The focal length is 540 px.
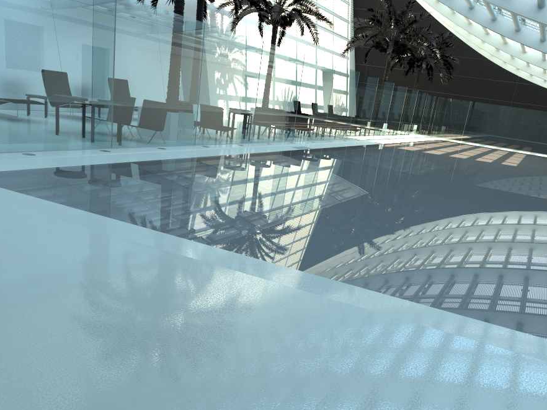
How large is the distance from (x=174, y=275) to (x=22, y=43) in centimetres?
610

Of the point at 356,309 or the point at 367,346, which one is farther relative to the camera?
the point at 356,309

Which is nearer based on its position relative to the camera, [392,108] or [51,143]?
[51,143]

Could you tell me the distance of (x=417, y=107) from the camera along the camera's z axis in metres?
33.8

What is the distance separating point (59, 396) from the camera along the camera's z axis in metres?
2.38

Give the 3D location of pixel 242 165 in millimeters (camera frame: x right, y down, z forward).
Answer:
(-642, -798, 11384)

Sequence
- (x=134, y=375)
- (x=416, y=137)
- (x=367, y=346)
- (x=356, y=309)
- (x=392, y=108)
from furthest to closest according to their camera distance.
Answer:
(x=416, y=137) → (x=392, y=108) → (x=356, y=309) → (x=367, y=346) → (x=134, y=375)

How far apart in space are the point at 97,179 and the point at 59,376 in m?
5.57

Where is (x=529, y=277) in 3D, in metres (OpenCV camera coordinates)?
(2.77, 0.77, 5.78)

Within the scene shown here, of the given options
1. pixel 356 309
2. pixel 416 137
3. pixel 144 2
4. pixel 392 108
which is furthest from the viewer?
pixel 416 137

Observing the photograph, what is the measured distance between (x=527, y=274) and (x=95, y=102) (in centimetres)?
779

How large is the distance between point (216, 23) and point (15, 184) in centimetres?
2008

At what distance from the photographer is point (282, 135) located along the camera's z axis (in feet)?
57.6

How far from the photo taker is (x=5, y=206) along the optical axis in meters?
5.52

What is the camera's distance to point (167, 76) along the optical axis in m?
11.9

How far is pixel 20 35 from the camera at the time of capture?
8600 millimetres

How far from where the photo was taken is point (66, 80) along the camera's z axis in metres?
9.50

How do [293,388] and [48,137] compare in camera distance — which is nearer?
[293,388]

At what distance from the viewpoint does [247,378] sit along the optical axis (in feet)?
9.10

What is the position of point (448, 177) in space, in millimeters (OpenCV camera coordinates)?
(4635, -709, 14659)

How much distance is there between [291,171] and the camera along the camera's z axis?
37.5 ft

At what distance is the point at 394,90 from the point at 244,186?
21196 mm

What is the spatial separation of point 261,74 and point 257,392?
13.6m
